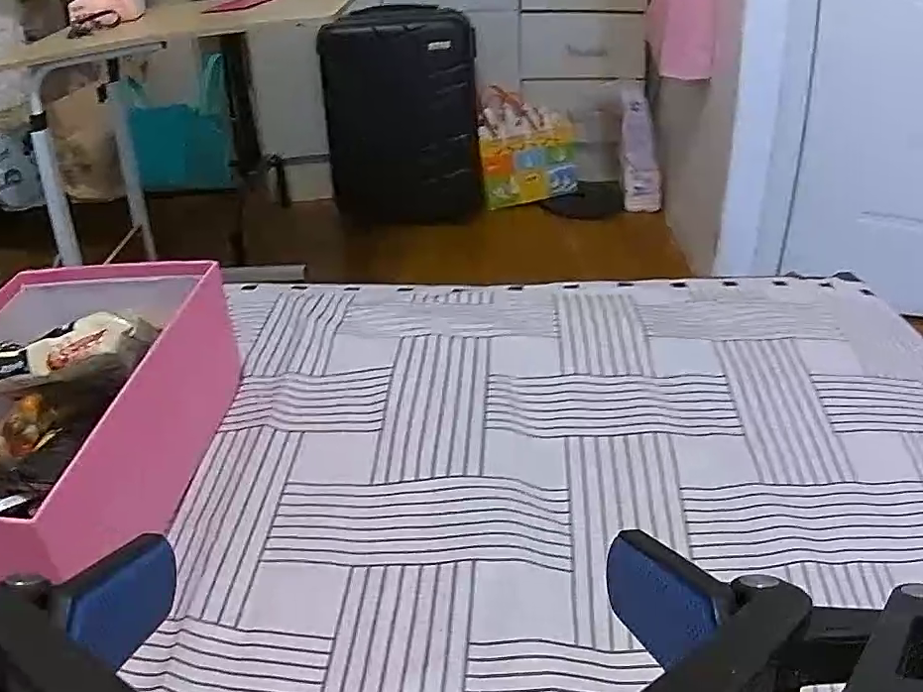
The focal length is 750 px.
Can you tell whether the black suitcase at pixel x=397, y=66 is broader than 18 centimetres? Yep.
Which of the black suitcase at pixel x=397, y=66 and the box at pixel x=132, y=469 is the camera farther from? The black suitcase is deeper.
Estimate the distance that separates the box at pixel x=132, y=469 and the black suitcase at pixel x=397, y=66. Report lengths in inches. Best guess: 55.1 inches.
